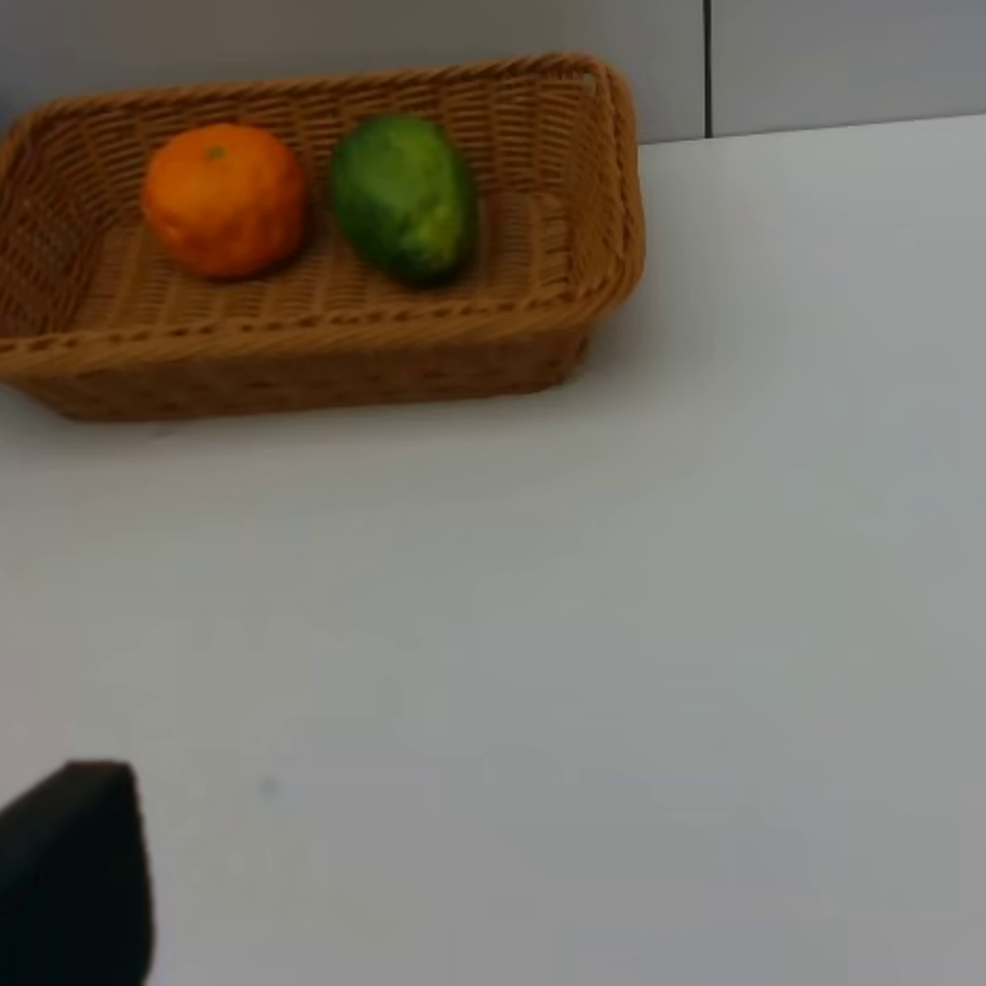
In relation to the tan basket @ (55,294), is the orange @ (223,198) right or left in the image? Right.
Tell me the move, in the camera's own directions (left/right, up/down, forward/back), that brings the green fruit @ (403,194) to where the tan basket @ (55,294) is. 164 mm to the left, 40 mm down, 32 mm forward.
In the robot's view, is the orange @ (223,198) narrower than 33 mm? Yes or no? No.
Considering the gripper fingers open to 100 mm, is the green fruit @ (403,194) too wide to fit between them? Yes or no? No.
